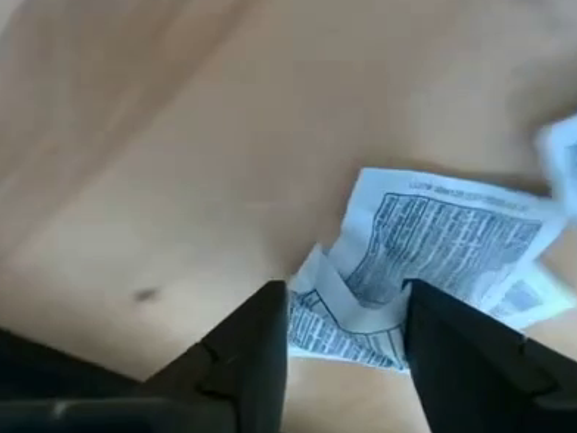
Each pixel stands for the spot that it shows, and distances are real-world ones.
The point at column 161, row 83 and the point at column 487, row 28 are 5.4 centimeters apart.
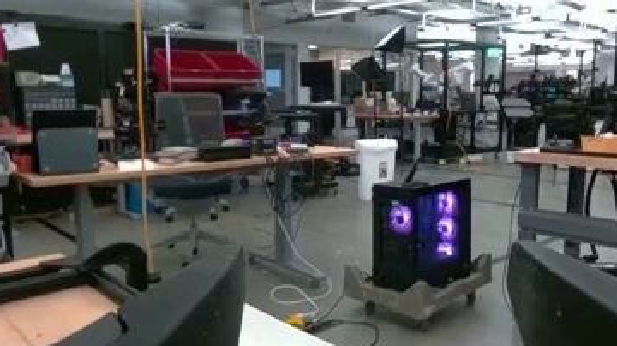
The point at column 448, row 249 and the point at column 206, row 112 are 136.2 centimeters apart.
